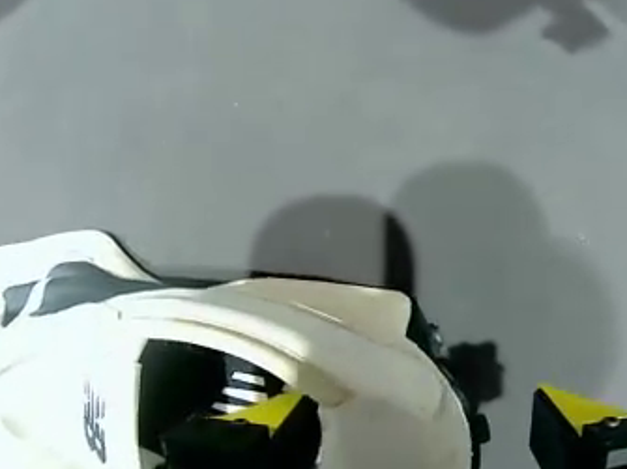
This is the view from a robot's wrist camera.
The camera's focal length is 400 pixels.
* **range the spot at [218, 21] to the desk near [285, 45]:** 1.9 inches
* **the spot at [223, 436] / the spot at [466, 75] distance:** 7.0 inches
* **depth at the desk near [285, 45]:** 7.4 inches
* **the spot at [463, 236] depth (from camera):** 6.5 inches
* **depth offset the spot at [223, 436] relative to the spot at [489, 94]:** -3.7 inches
